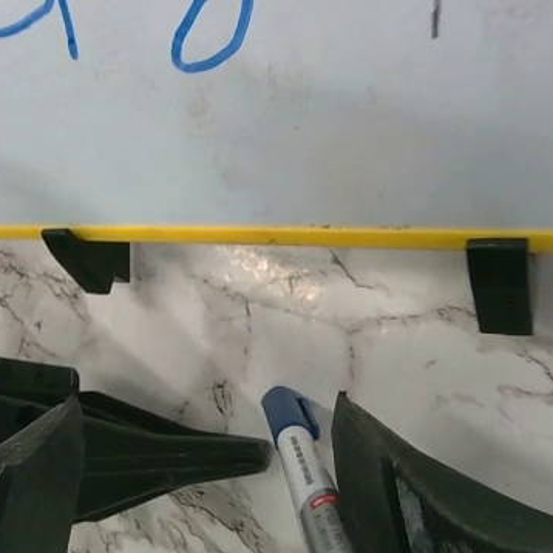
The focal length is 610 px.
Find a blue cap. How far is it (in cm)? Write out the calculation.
Pixel: (284, 407)
Edge pixels: (268, 422), (309, 408)
Span in the image = √((309 − 268)² + (422 − 408)²) = 43 px
Physical span ≈ 1.5 cm
Depth = focal length × physical span ÷ span in the image = 610 × 1.5 ÷ 43 = 21.3 cm
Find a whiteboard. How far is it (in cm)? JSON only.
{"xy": [116, 101], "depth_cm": 16.3}
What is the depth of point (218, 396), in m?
0.23
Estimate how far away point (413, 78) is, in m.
0.12
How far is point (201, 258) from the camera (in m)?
0.23
